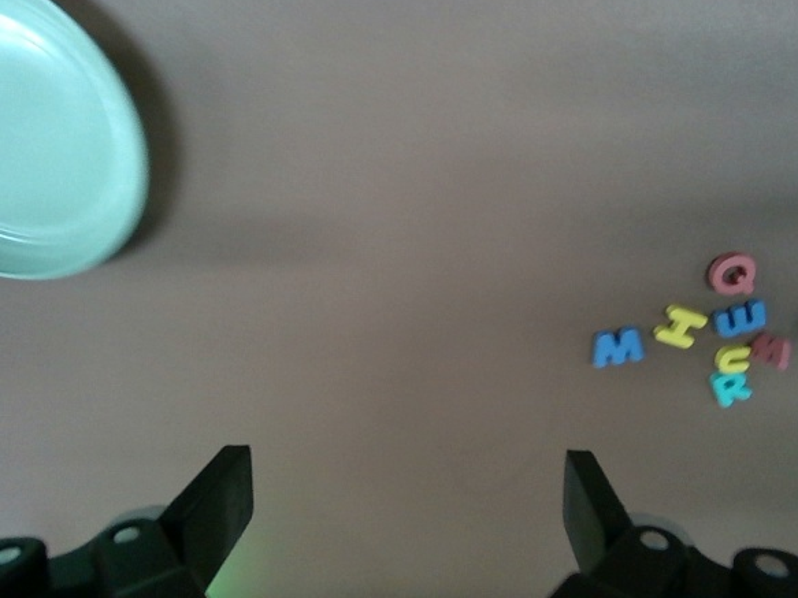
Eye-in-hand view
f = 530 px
**Question:** Would shifting the gripper to the right, as the camera sees it, shrink its sideways misalignment with the blue lower-case letter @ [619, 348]?
**Answer:** yes

**Question:** Which side of the frame, left or right, holds the blue lower-case letter?
**Answer:** right

